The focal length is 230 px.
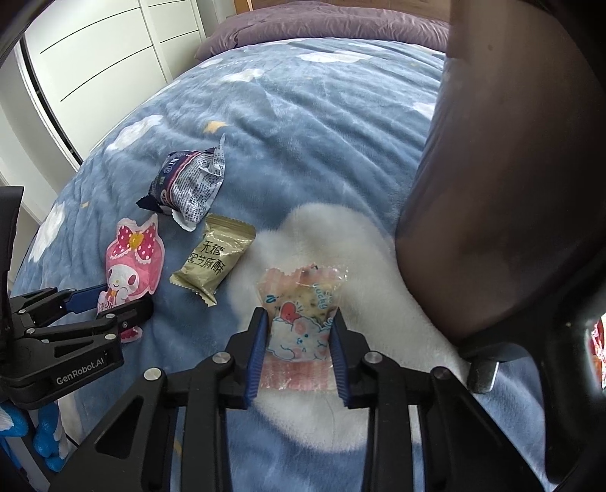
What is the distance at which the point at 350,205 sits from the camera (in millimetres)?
155

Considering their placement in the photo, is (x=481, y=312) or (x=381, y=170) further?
(x=381, y=170)

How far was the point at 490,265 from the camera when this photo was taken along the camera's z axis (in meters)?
0.068

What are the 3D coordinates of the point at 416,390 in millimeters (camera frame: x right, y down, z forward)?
(41, 46, 61)

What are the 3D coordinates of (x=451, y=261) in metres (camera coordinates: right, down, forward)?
(0.072, 0.004, 0.091)

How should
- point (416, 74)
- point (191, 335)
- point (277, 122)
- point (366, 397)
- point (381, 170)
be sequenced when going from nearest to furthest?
point (366, 397), point (191, 335), point (381, 170), point (277, 122), point (416, 74)

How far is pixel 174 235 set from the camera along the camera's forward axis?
165 millimetres

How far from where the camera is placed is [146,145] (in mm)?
265

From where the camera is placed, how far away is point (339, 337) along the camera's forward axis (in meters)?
0.092

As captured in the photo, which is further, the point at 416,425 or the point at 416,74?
the point at 416,74

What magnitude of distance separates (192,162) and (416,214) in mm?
164

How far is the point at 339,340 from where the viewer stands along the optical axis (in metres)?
0.090

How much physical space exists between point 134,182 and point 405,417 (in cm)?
30.9

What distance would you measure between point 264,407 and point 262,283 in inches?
2.69

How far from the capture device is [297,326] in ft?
0.349

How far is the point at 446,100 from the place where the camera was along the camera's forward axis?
65mm

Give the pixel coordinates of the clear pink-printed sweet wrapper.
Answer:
[303, 314]

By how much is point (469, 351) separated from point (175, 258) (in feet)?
0.650
